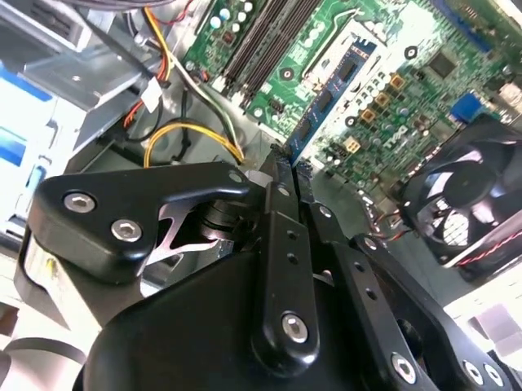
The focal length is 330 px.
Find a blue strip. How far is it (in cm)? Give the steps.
Position in the image: (360, 52)
Edge pixels: (291, 150), (367, 41)
Span in the image = sqrt((367 - 291)^2 + (150 - 41)^2) = 133 px
True span: about 6.0 cm
Depth = focal length * true span / span in the image = 330 * 6.0 / 133 = 14.9 cm
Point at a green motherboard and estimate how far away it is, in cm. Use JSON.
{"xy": [444, 56], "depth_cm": 27.0}
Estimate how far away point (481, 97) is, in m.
0.282
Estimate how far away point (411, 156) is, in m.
0.321
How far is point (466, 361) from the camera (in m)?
0.079
